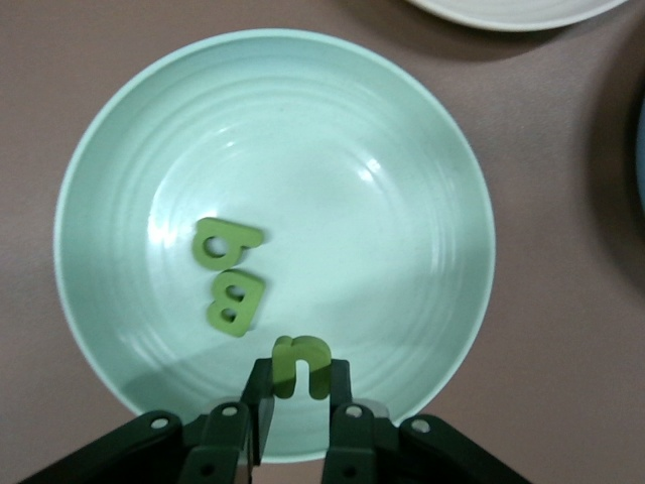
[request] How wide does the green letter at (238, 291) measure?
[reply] 2.2 cm
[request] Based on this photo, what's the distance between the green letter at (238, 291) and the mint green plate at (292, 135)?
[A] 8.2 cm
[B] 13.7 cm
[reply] [A] 8.2 cm
